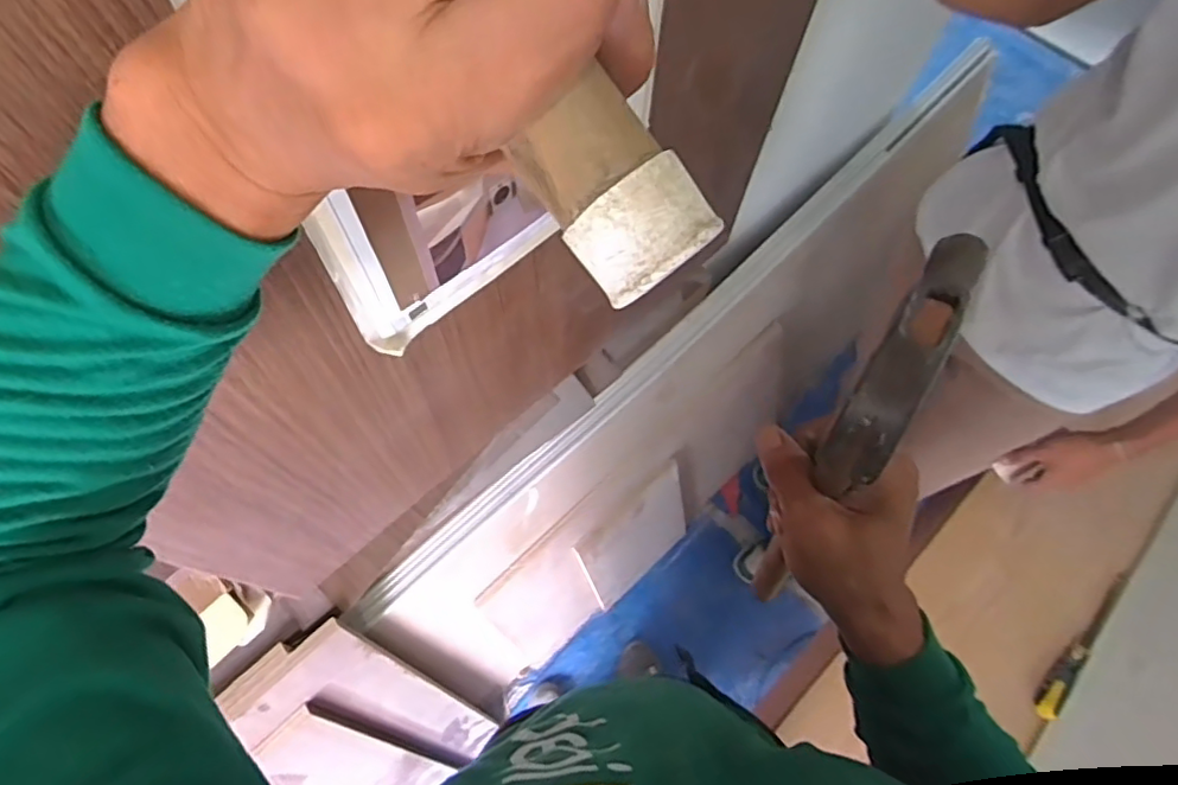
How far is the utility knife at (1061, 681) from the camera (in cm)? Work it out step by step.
Edge pixels: (1080, 642), (1040, 719)
True size parallel to the image plane ≈ 11.9 cm
Size in the image = √((1080 - 1040)² + (719 - 642)²) = 87 px
Focal length ≈ 680 px
Depth = focal length · true size / size in the image = 680 · 11.9 / 87 = 93.0 cm
